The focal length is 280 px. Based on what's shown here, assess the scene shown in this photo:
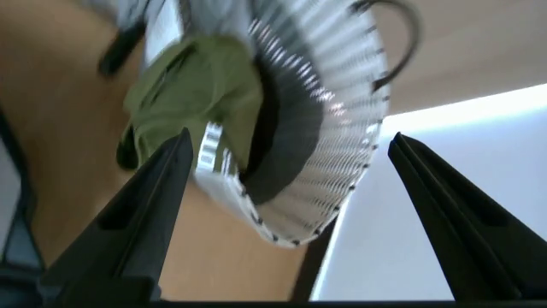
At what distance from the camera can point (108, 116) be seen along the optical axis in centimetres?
62.2

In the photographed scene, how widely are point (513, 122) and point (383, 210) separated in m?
0.365

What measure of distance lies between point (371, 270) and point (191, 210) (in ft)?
1.660

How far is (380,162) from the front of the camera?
0.875 meters

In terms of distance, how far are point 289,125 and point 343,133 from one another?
0.161m

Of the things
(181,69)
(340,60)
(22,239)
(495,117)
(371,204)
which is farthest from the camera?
(371,204)

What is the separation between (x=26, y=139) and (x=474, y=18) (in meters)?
0.950

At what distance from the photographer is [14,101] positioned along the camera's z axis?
0.541 metres

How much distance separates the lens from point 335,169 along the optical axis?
468mm

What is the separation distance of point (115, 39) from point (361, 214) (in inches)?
31.03

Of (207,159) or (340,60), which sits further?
(340,60)

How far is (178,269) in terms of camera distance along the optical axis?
706 mm

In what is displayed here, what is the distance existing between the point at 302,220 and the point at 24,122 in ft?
1.885

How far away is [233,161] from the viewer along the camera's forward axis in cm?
30.6

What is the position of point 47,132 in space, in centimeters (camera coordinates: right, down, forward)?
(-46.1, -4.7, 56.7)

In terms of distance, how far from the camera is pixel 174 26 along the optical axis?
0.873 ft

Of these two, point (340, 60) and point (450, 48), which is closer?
point (340, 60)

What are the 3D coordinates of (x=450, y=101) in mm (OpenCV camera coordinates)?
(484, -146, 755)

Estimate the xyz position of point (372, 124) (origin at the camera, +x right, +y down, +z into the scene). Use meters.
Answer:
(0.161, -0.050, 0.453)

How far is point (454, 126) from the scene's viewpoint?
732 millimetres

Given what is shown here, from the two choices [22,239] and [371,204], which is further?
[371,204]

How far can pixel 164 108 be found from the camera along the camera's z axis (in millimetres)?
266

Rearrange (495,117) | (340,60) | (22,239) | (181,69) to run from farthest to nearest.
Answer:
(495,117)
(340,60)
(22,239)
(181,69)
